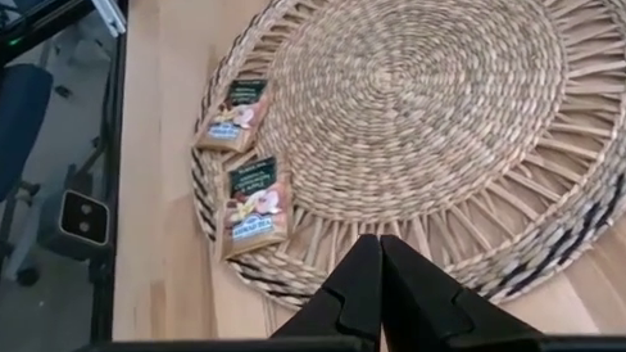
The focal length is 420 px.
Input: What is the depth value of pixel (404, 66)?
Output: approx. 32.8 cm
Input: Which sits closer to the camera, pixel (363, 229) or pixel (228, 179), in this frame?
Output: pixel (363, 229)
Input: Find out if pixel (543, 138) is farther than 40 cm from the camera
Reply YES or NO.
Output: NO
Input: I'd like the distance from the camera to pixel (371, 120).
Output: approx. 31.5 cm
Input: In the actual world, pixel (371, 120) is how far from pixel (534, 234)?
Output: approx. 14.2 cm
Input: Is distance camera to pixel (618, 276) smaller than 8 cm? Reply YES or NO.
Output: NO
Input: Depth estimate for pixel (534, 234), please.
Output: approx. 22.5 cm
